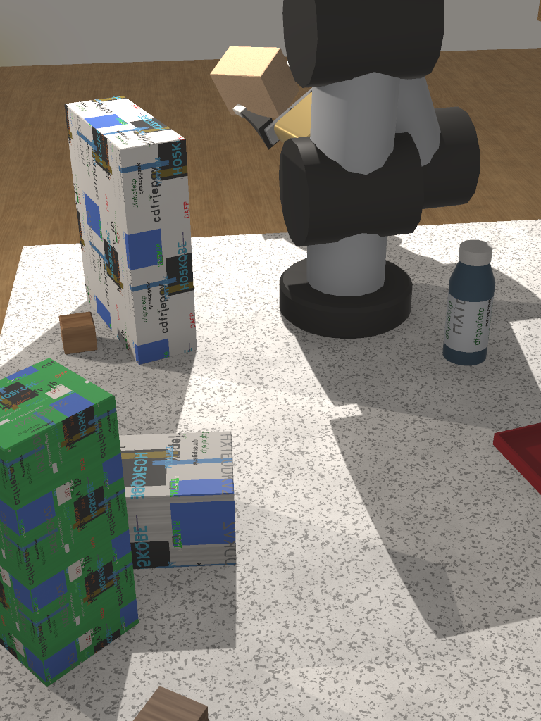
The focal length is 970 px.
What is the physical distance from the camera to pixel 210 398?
0.889 m

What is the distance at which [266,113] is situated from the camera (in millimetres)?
1246

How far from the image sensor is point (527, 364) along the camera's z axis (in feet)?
3.074

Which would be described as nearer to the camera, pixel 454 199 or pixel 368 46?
pixel 368 46

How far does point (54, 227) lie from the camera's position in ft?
10.234

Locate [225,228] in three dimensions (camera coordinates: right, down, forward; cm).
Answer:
(-14.5, -42.1, 310.0)

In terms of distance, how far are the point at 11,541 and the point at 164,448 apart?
0.177 metres

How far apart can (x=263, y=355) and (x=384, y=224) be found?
17.3 cm

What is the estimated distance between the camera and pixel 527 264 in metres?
1.131

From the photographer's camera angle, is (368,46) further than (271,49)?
No

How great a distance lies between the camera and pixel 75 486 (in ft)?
1.841

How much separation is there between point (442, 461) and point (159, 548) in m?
0.254

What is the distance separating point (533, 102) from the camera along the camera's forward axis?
14.066 ft

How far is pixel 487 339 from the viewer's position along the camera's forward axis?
3.053 ft

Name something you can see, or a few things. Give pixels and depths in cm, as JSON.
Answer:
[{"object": "block", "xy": [78, 332], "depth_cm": 95.0}, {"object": "box", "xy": [255, 80], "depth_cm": 120.2}]

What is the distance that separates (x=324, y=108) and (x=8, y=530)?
514 millimetres

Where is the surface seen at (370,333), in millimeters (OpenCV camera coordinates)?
(100, -27, 979)
